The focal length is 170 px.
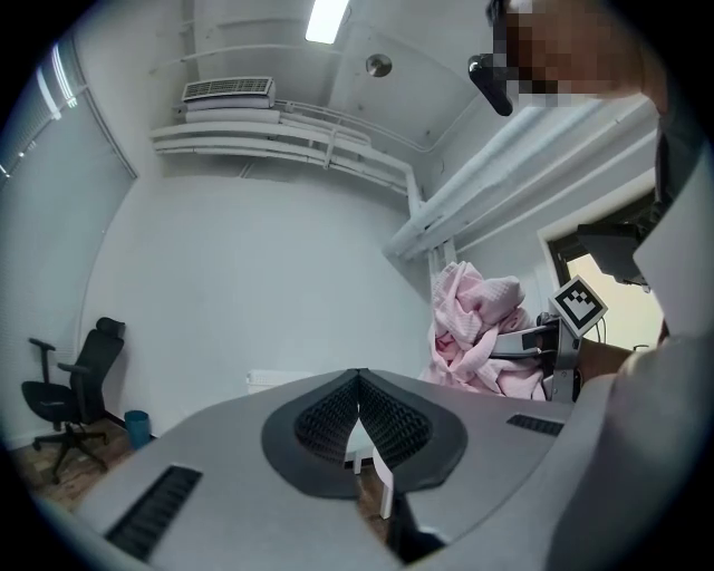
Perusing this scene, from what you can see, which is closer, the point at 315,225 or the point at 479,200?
the point at 479,200

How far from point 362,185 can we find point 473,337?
2.040 metres

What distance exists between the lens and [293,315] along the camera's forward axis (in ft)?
3.982

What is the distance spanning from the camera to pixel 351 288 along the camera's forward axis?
142.3cm

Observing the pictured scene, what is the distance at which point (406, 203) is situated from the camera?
1961mm

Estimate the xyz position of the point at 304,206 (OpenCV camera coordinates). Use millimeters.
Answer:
(-503, -766, 1482)

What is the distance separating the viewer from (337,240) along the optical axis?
59.05 inches

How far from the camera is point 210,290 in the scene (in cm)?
104.3

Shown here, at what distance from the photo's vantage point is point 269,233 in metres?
1.308

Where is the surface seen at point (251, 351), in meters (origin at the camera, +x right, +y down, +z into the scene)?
(-0.749, 0.464, 1.045)

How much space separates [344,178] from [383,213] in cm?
61.1

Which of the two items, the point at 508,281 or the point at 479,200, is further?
the point at 479,200

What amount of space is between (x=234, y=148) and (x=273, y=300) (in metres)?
1.492

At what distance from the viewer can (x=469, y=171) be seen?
2.252 feet

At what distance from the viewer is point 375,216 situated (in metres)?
1.726

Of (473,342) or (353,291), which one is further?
(353,291)

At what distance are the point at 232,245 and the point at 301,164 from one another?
1207 millimetres

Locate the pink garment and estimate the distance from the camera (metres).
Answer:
[474,328], 0.197 metres
